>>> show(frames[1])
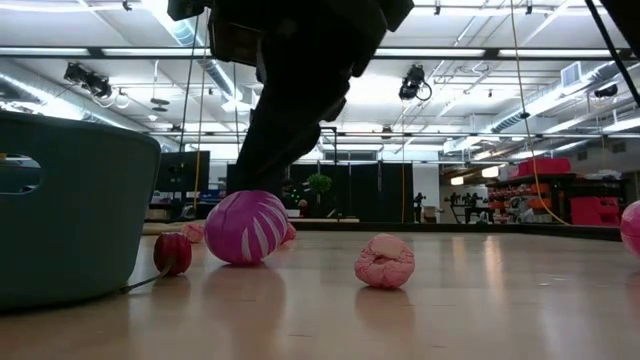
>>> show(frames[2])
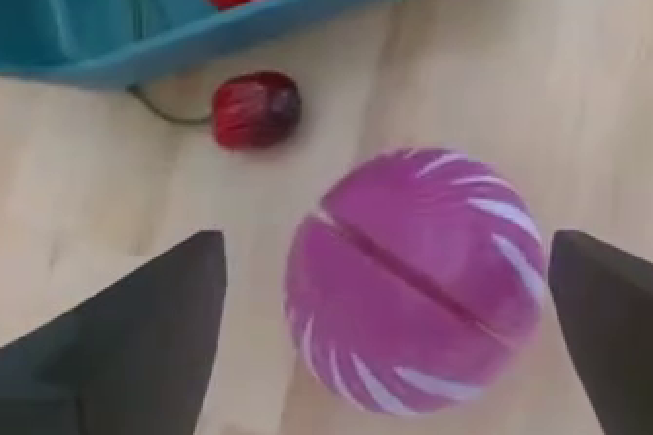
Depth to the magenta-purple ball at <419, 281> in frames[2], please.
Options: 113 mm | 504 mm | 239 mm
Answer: 113 mm
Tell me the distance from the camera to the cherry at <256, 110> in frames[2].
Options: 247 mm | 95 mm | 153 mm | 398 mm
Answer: 153 mm
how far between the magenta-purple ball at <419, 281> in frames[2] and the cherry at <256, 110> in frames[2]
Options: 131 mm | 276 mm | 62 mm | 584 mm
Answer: 62 mm
